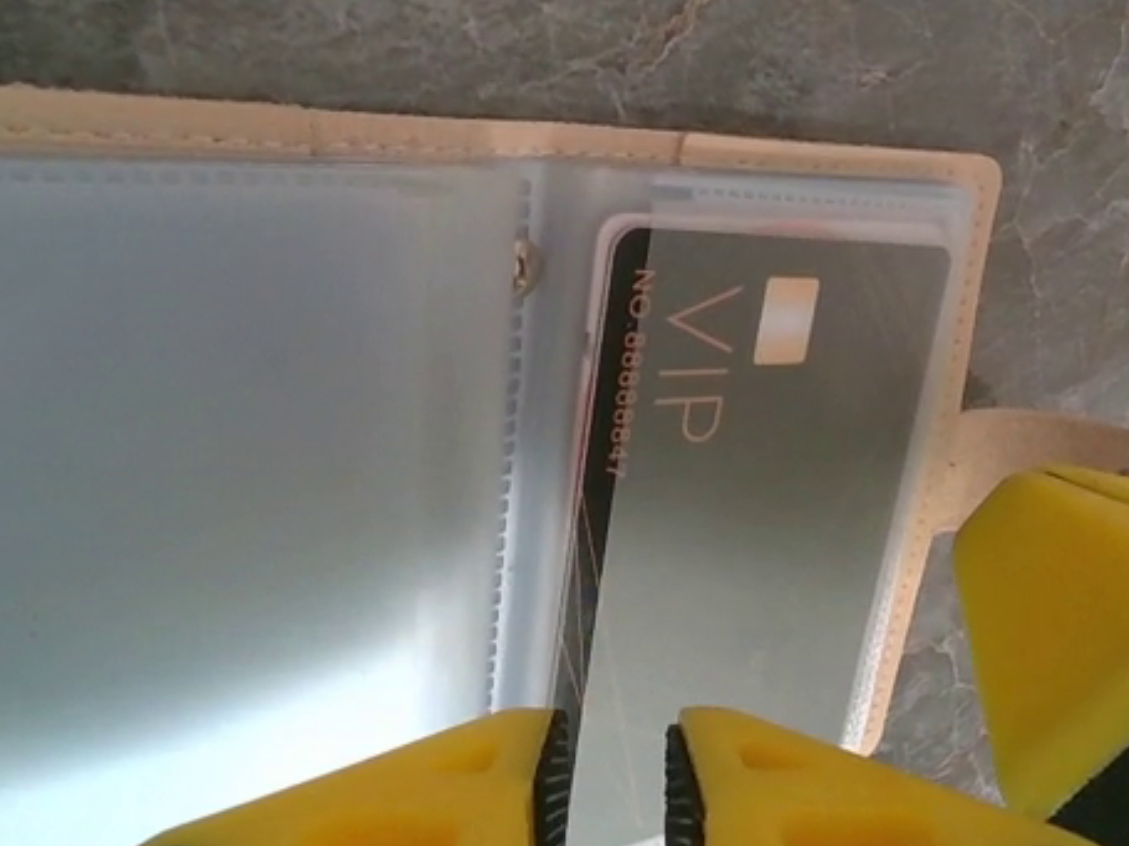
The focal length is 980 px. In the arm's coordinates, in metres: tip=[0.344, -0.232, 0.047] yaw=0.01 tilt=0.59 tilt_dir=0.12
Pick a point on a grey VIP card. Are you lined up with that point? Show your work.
Grey VIP card: at (760, 360)
Where the gripper would land: (495, 620)
Error right in the image ≈ 0.038 m
Error up in the image ≈ 0.024 m
Image right, in the arm's axes = (cos(yaw), sin(yaw)) = (cos(0.01), sin(0.01)) = (1.000, 0.010)
Image up, in the arm's axes = (-sin(yaw), cos(yaw)) = (-0.010, 1.000)
Move = error right × image right + error up × image up = 0.038 × (1.000, 0.010) + 0.024 × (-0.010, 1.000) = (0.038, 0.024) m
Target = tip + move = (0.344, -0.232) + (0.038, 0.024) = (0.382, -0.208) m
Length of the move = √(0.038² + 0.024²) = 0.045 m
Lined up (within 0.02 m)? 0.045 ≥ 0.02, so no
